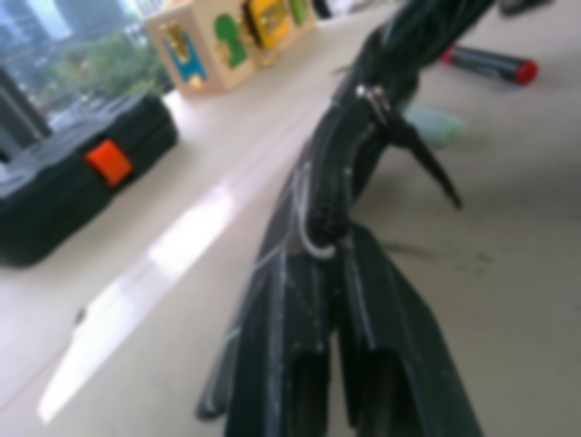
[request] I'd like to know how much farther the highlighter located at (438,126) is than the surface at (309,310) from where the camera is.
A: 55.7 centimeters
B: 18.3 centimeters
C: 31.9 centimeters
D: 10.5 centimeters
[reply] B
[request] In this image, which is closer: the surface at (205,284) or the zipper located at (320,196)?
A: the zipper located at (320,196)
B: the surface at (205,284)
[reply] A
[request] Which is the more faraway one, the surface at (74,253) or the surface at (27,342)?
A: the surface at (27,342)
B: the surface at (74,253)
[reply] B
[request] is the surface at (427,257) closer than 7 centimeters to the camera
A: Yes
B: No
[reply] B
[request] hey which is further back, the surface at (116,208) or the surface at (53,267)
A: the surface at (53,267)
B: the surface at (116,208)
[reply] B
